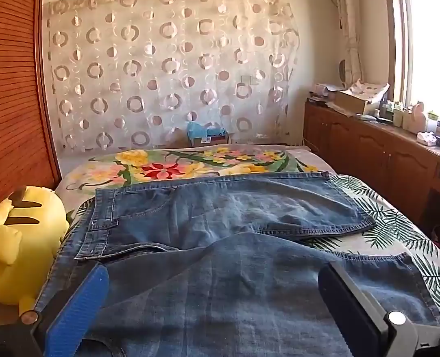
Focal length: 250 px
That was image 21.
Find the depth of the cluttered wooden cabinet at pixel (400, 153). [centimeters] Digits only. 120.8
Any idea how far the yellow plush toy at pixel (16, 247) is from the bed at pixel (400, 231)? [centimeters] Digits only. 79.6
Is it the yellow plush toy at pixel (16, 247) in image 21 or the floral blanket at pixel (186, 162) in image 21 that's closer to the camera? yellow plush toy
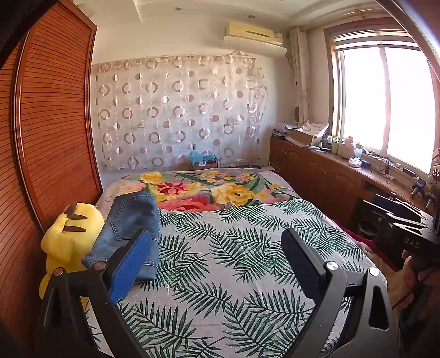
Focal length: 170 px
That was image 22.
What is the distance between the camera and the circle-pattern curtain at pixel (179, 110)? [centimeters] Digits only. 181.6
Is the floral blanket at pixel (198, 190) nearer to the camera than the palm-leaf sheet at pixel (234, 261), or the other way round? palm-leaf sheet
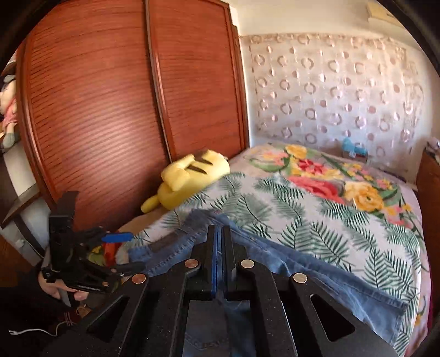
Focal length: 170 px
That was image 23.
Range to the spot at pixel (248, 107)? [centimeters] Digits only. 214.0
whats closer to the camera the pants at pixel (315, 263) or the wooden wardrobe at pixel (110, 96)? pants
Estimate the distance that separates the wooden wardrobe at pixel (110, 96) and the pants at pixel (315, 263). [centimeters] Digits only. 93.2
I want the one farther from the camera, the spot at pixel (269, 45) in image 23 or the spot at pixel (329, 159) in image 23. spot at pixel (269, 45) in image 23
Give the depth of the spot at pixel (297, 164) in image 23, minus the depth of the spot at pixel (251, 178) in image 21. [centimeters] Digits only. 55.9
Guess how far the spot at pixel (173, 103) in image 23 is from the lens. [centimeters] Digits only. 82.9
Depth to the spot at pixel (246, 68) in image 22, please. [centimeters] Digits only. 174.2
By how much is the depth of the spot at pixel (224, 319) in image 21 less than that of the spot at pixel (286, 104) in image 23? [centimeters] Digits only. 155.7
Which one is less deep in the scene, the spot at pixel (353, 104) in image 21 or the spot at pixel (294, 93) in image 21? spot at pixel (353, 104) in image 21
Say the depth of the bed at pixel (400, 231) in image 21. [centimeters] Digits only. 38.5
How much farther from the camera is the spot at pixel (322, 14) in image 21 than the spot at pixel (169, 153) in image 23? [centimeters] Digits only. 95.9
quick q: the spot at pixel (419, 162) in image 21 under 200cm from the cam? Yes.
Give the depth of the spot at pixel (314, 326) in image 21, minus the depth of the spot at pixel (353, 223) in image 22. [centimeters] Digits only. -80.3
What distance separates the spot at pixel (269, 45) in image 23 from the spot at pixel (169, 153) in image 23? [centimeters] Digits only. 182.6
